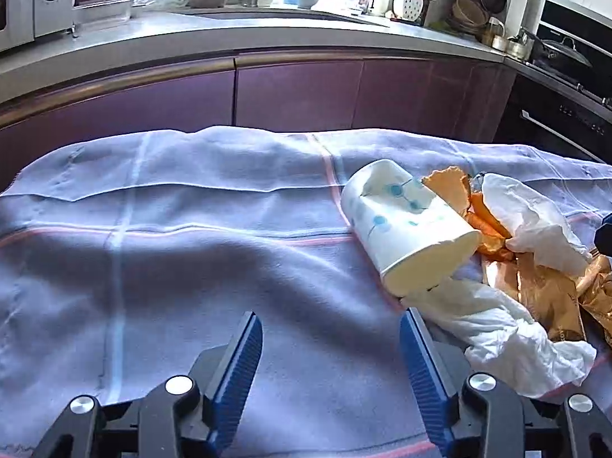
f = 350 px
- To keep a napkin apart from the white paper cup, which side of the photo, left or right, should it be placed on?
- Left
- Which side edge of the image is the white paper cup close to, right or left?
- Right
